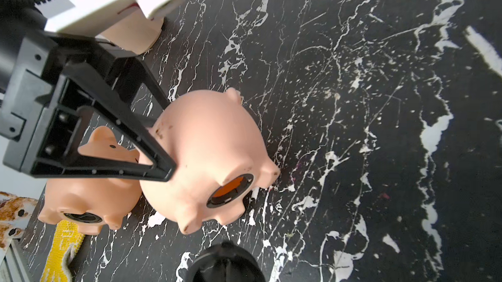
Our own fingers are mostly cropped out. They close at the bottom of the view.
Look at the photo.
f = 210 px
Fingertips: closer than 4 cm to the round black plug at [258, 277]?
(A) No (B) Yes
B

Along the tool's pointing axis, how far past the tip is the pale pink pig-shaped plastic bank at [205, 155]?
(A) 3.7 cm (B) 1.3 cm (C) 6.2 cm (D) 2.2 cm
C

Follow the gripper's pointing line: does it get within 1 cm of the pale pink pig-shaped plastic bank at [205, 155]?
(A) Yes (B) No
B

